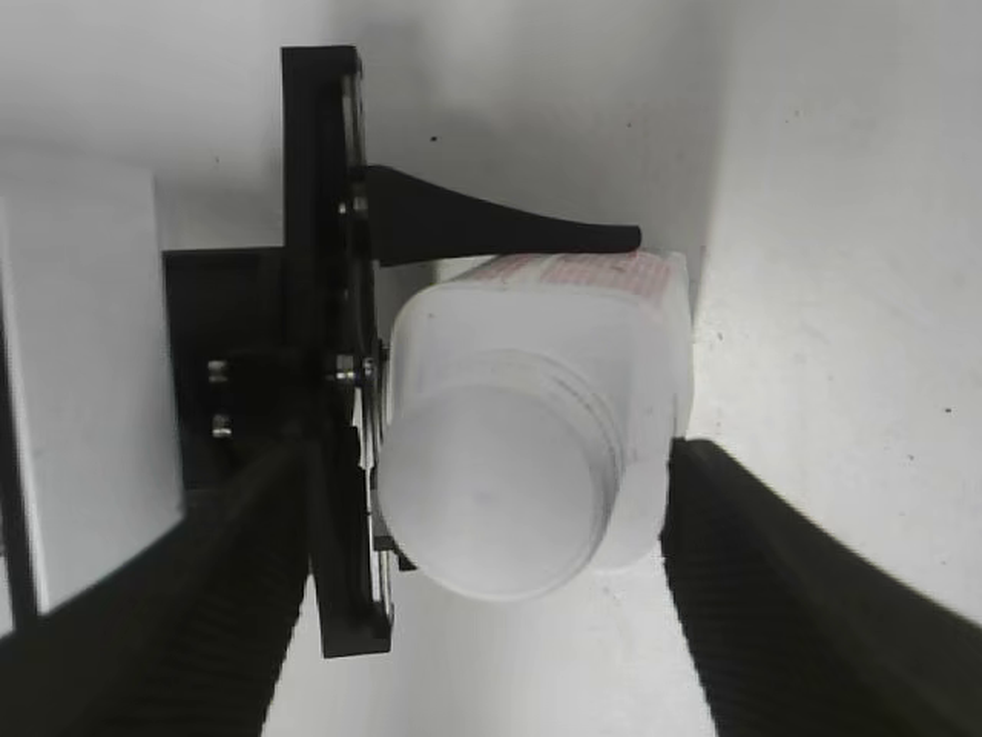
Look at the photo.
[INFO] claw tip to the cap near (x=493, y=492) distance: 1cm
